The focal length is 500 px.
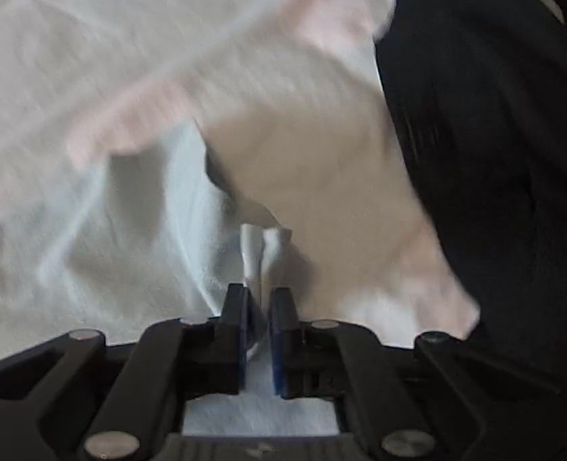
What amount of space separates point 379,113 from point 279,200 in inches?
3.14

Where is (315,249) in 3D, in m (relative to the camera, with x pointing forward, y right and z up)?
(0.207, 0.013, -0.008)

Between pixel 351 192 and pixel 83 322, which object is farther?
pixel 351 192

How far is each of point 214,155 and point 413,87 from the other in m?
0.099

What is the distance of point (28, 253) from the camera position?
19.3 cm

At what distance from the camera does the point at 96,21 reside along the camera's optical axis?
0.287 metres

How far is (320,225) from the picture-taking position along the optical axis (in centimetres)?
21.4

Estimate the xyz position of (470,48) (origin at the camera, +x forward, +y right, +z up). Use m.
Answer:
(0.208, 0.085, 0.080)

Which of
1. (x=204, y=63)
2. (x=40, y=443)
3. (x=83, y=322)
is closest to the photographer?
(x=40, y=443)

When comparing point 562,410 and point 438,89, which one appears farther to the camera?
point 438,89

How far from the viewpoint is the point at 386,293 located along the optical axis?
0.197 metres

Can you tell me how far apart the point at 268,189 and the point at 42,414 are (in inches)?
6.66

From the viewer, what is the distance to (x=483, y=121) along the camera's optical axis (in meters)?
0.211

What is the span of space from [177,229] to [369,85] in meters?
0.139

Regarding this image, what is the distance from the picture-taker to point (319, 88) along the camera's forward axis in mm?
263

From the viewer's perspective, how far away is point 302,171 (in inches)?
9.05

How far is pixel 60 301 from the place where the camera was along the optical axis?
7.21 inches

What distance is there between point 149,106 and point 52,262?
0.317 ft

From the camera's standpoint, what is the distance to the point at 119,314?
18.3cm

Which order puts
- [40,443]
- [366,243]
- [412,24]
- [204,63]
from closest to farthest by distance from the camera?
[40,443] < [366,243] < [412,24] < [204,63]

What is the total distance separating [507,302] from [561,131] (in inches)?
2.90

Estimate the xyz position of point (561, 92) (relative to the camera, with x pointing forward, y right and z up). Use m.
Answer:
(0.198, 0.127, 0.059)

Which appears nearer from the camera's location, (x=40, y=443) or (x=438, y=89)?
(x=40, y=443)
